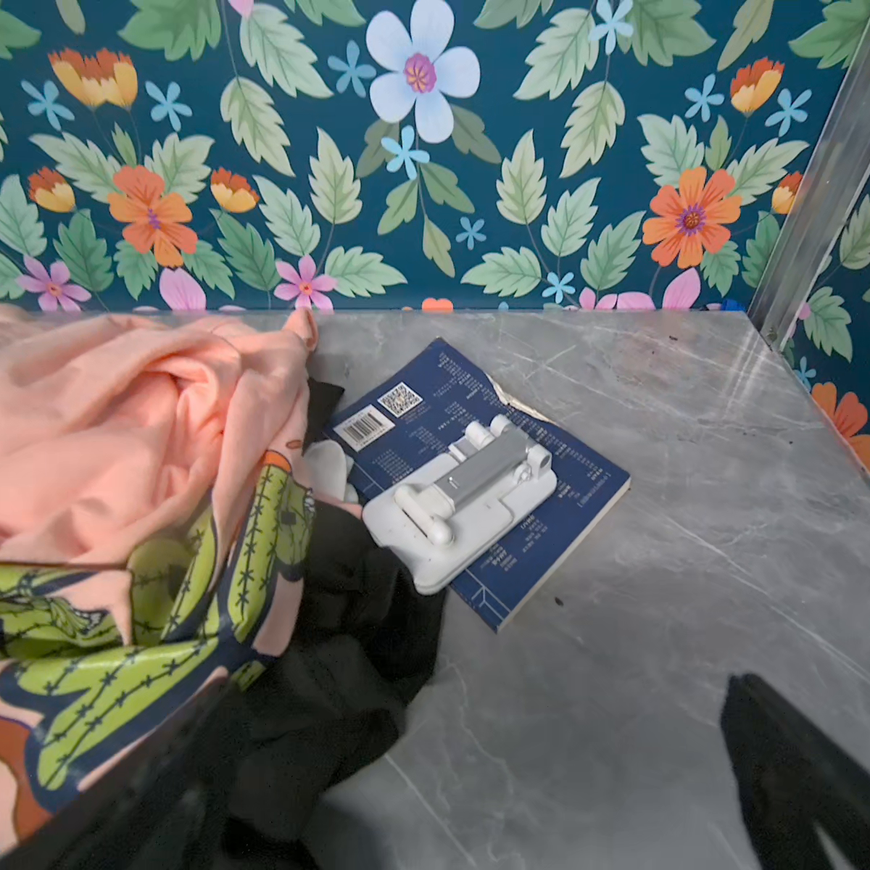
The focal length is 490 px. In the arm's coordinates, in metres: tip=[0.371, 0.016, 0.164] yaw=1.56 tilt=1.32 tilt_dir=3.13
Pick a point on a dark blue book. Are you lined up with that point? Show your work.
Dark blue book: pixel (419, 409)
Where the gripper would land if lowered vertically: (482, 860)
Gap right in the picture ≈ -0.044 m
Gap up in the picture ≈ 0.236 m
Picture right, in the arm's axes = (cos(yaw), sin(yaw)) = (cos(1.56), sin(1.56)) = (0.011, 1.000)
Picture up, in the arm's axes = (-sin(yaw), cos(yaw)) = (-1.000, 0.011)
Move = gap right × picture right + gap up × picture up = -0.044 × (0.011, 1.000) + 0.236 × (-1.000, 0.011) = (-0.236, -0.041) m
New position = tip + move = (0.371, 0.016) + (-0.236, -0.041) = (0.135, -0.025) m
Distance to move = √((-0.236)² + (-0.041)²) = 0.240 m
Lined up (within 0.02 m)? 0.240 ≥ 0.02, so no
